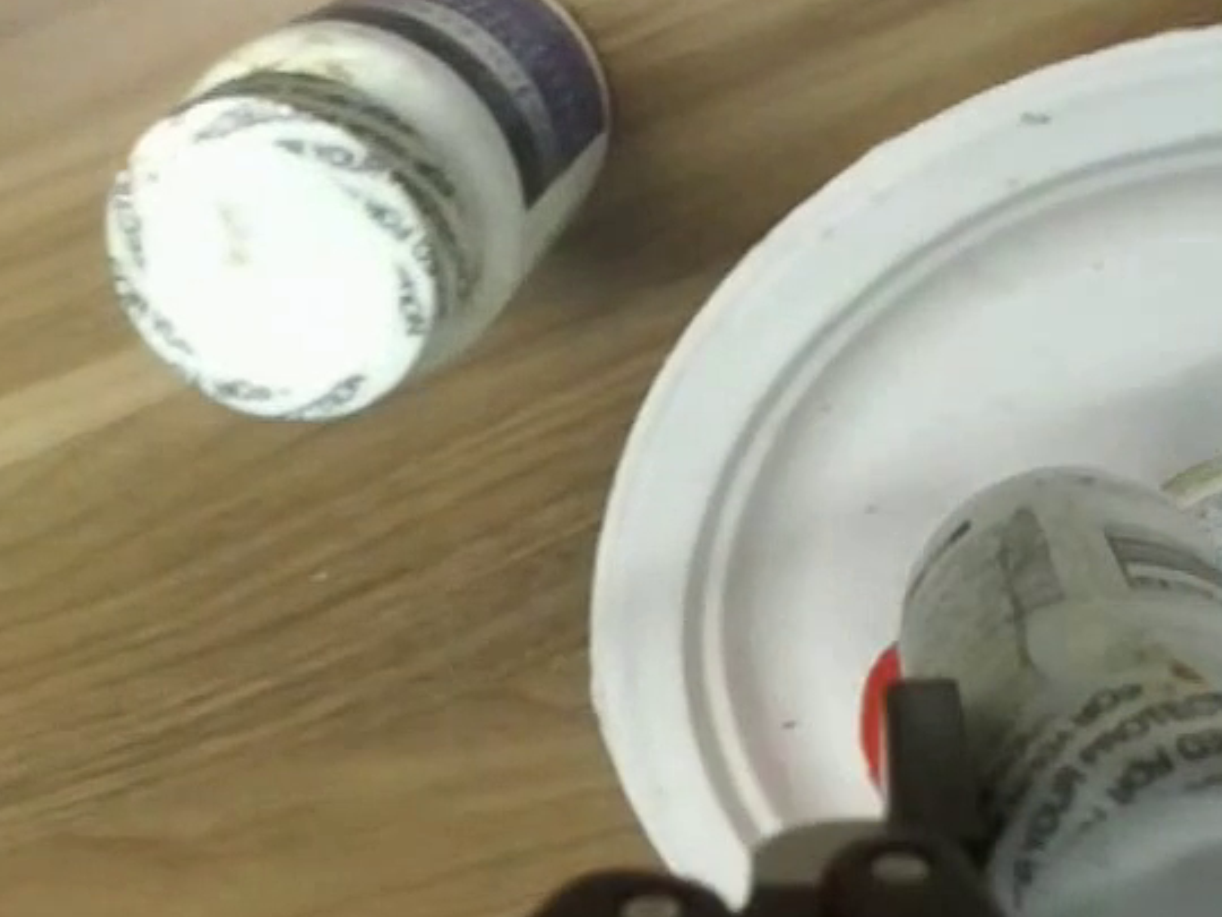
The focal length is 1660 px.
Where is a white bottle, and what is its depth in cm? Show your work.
Pixel: (342, 202)
Endpoints: (280, 29), (452, 356)
Size in pixels = sqrt((452 - 280)**2 + (356 - 29)**2) = 369 px
True size ~ 4.5 cm
Depth = focal length * true size / size in pixels = 1660 * 4.5 / 369 = 20.2 cm
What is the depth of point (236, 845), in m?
0.347
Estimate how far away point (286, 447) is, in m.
0.301
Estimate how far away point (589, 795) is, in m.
0.333
